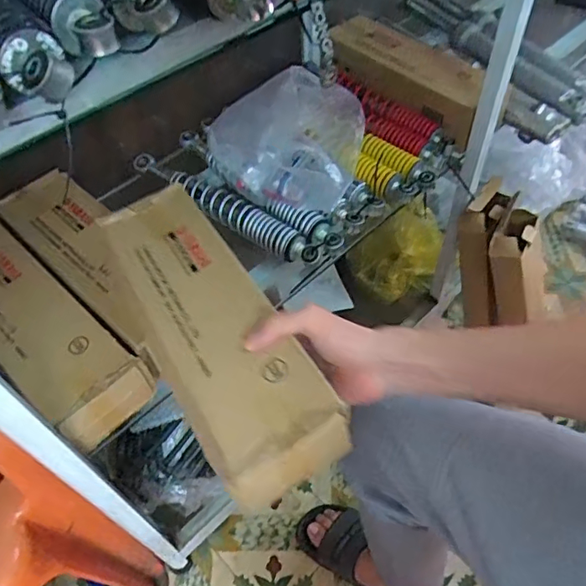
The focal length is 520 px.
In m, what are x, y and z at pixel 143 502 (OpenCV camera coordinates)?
(-0.235, 0.330, 0.814)

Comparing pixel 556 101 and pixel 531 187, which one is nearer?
pixel 556 101

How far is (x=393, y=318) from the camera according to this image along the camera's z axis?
1.084 meters

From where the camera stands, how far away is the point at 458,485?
18.35 inches

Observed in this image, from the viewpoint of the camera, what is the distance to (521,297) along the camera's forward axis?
0.840 metres

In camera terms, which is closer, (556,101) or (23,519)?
(23,519)

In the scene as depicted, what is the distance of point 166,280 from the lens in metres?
0.507

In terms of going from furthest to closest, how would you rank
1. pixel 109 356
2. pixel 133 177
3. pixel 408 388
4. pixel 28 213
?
pixel 133 177, pixel 28 213, pixel 109 356, pixel 408 388

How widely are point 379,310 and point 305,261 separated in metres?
0.433

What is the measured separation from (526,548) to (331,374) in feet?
0.696

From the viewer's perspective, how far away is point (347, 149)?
710 mm

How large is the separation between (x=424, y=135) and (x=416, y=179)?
0.092 m

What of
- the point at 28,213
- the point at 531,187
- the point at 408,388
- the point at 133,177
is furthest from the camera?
the point at 531,187

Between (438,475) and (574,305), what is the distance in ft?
2.923

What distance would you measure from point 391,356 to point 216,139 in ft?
1.345

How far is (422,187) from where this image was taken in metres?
0.747

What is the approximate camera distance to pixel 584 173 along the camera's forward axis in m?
1.185

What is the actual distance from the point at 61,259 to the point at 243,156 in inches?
10.50

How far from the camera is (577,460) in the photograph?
0.453 meters

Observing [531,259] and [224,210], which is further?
[531,259]

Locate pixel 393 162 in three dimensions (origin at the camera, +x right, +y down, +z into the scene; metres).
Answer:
(0.145, -0.188, 0.749)

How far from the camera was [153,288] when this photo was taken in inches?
19.74

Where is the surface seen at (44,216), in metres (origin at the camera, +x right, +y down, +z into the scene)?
(-0.320, -0.099, 0.667)
